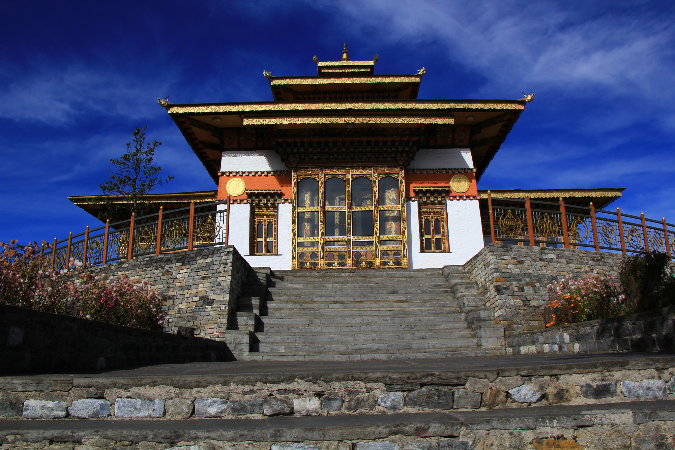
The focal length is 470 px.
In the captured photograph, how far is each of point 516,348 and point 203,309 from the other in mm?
6491

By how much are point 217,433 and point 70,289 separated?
6988mm

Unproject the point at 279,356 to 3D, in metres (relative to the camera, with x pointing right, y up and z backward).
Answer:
(-1.05, -2.40, -8.61)

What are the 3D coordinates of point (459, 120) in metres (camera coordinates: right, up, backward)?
(4.18, 3.55, -16.12)

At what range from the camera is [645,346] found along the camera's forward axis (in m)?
5.64

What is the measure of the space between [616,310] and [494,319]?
2.64 m

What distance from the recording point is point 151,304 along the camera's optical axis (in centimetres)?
1068

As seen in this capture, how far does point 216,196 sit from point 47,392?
14.7 meters

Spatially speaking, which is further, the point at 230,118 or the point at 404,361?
the point at 230,118

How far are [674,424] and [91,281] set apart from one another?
33.1ft

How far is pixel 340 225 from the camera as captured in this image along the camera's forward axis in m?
14.9

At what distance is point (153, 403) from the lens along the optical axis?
374 cm

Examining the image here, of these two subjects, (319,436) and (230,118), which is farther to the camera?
(230,118)

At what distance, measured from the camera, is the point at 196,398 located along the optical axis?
3734 millimetres

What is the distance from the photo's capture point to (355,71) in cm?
2062

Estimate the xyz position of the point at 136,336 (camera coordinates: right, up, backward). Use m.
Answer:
(-2.74, -1.52, -6.45)

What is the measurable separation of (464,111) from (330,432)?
45.1ft

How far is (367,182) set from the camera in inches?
607

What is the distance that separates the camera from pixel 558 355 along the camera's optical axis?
21.4ft

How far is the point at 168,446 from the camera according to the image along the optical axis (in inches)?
131

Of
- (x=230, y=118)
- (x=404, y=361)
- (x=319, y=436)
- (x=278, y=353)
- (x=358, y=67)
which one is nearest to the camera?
(x=319, y=436)

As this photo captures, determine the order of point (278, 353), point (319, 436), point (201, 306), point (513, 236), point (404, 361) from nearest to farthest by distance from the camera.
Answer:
1. point (319, 436)
2. point (404, 361)
3. point (278, 353)
4. point (201, 306)
5. point (513, 236)
